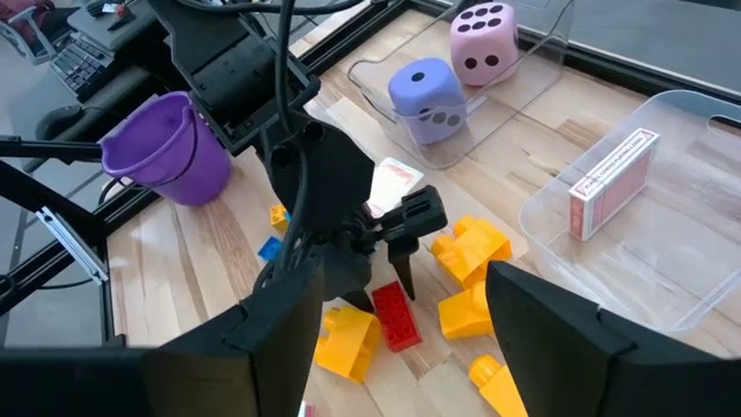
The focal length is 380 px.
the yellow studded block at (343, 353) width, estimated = 4.7cm.
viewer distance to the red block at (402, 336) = 36.6cm.
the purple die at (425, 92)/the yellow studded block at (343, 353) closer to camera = The yellow studded block.
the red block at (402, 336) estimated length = 6.4cm.
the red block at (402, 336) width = 3.2cm.
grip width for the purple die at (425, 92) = 7.9cm.
